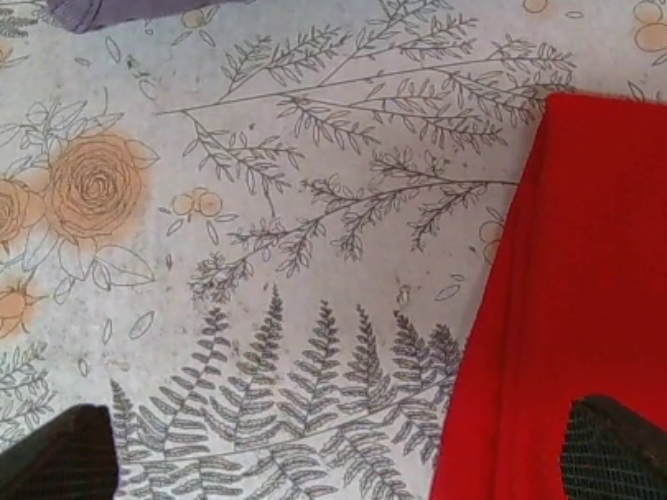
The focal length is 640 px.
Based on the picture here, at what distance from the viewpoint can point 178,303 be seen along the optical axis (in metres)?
0.230

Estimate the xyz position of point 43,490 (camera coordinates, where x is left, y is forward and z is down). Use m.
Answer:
(0.033, 0.074, 0.028)

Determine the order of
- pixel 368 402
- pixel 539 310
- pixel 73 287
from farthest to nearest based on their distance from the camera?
pixel 73 287 → pixel 368 402 → pixel 539 310

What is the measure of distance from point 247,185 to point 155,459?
0.331 ft

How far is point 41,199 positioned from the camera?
0.804 feet

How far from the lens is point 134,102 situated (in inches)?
9.70

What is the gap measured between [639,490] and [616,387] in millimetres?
126

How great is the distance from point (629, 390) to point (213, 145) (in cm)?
16.2

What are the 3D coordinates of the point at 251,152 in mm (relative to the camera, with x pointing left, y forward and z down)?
(30, 236, -36)

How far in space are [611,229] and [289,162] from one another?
11.1cm

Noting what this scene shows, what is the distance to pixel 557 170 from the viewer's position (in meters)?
0.200

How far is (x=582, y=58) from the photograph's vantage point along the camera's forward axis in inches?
8.81

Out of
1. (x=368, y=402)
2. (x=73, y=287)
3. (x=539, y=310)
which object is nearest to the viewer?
(x=539, y=310)

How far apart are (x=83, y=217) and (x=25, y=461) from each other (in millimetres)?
182

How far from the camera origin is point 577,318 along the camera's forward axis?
19.4 centimetres

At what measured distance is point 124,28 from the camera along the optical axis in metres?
0.253

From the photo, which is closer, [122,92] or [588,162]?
[588,162]

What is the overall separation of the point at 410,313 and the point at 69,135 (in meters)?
0.148

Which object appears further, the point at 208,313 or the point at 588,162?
the point at 208,313

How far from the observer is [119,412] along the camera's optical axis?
22.7 cm

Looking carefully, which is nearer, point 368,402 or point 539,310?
point 539,310

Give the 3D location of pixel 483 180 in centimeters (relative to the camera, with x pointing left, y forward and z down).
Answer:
(-5.2, 22.2, -2.4)

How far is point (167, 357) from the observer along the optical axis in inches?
8.95
